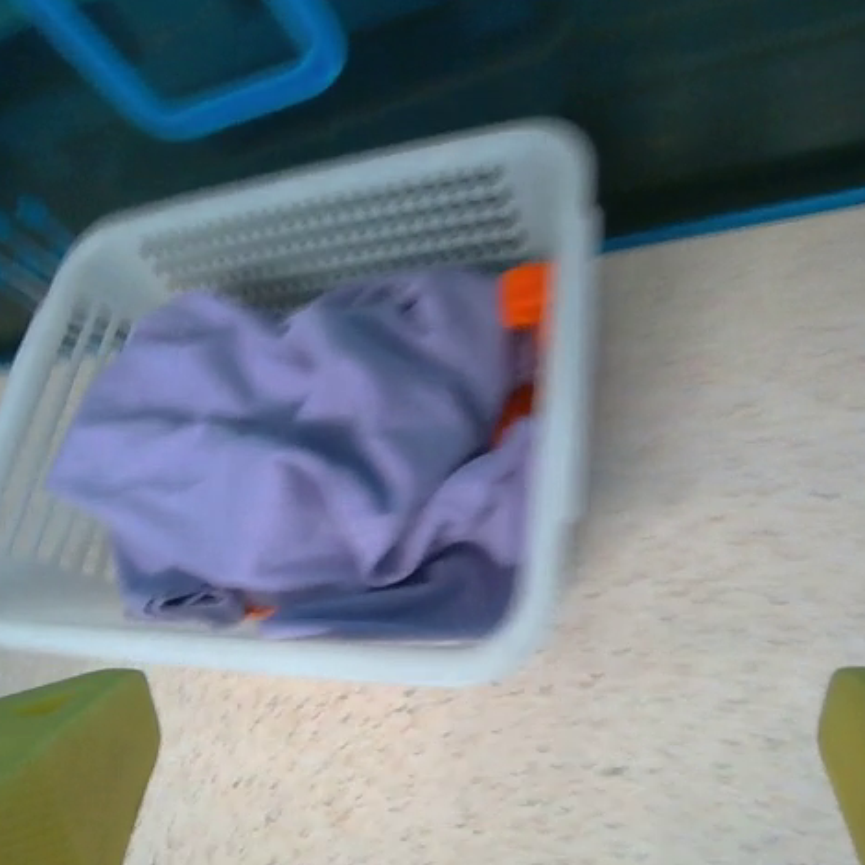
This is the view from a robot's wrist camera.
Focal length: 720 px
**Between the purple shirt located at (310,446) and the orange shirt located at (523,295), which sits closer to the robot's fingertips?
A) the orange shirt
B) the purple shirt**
B

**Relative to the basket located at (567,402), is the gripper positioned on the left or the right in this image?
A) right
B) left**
B

